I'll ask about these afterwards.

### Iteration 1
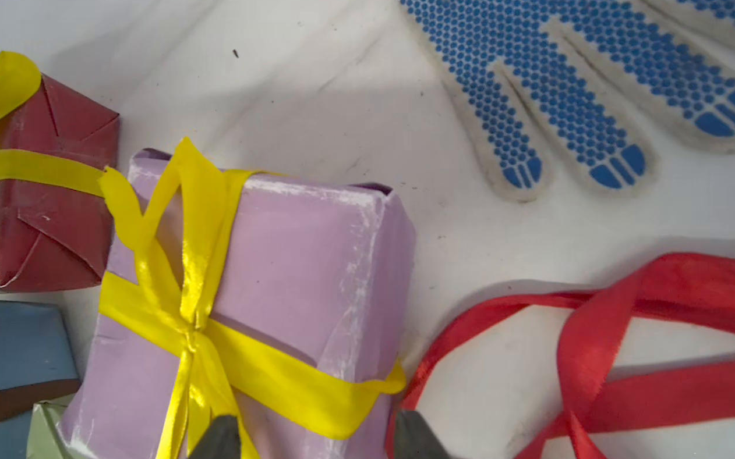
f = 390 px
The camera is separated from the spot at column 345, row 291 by 138 millimetres.
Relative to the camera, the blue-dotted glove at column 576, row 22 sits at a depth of 194 millimetres.

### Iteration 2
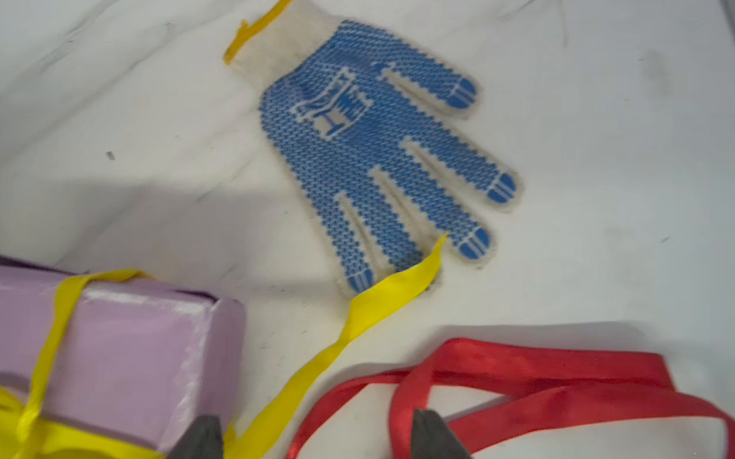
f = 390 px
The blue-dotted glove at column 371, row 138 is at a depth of 269 millimetres.

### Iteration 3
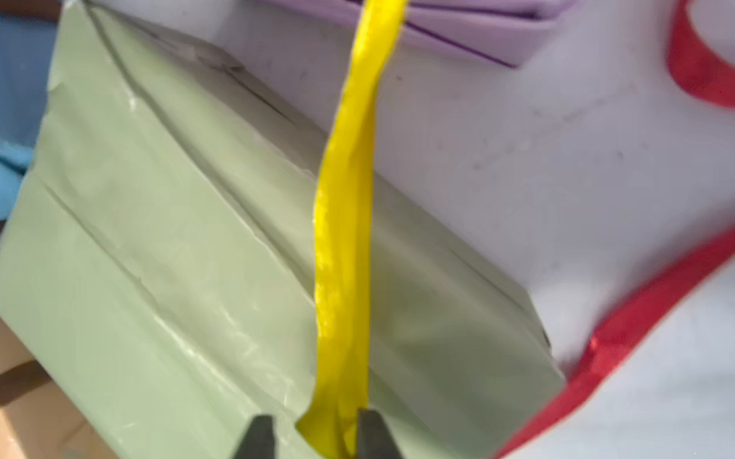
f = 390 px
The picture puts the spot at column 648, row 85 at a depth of 144 millimetres.
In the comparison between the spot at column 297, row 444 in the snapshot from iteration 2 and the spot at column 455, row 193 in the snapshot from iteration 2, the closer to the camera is the spot at column 297, row 444 in the snapshot from iteration 2.
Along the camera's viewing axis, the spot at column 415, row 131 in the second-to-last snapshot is 269 millimetres out.
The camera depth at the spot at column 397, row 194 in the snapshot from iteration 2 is 261 millimetres.
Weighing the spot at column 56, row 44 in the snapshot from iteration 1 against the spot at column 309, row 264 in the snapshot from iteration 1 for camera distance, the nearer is the spot at column 309, row 264 in the snapshot from iteration 1.
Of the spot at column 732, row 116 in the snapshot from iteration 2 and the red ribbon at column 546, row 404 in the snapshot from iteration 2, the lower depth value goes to the red ribbon at column 546, row 404 in the snapshot from iteration 2.
